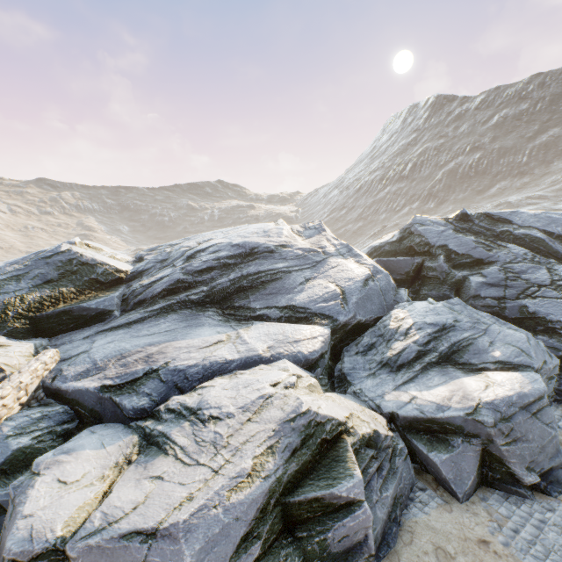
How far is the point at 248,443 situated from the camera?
514 centimetres

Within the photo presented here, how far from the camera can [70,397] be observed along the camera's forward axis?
28.5 feet

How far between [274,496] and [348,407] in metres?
3.48

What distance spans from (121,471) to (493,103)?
111 meters

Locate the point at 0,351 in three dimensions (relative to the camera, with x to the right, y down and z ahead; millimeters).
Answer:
(-9228, 2325, 9242)

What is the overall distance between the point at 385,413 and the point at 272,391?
4.12 meters

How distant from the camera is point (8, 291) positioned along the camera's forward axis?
11789 mm

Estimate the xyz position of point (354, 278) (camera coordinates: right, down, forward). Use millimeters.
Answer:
(3362, -101, 12883)

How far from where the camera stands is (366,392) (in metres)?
9.38

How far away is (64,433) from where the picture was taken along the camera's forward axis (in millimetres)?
8555

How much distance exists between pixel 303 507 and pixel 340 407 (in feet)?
8.06

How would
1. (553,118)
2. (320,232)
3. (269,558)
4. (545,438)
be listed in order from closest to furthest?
(269,558)
(545,438)
(320,232)
(553,118)

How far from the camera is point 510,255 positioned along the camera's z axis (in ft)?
46.9

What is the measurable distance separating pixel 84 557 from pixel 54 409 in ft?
20.3

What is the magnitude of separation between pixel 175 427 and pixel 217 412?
3.60 feet

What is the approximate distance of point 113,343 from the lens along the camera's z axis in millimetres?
10711

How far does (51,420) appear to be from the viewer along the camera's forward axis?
8.44 meters

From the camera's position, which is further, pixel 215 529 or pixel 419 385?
pixel 419 385

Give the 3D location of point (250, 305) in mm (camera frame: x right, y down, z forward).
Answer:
(-1349, 1076, 12516)

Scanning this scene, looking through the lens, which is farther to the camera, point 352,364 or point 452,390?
point 352,364

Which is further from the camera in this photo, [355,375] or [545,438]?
[355,375]

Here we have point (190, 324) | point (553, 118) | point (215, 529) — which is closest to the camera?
point (215, 529)

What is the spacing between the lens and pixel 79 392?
27.3 feet
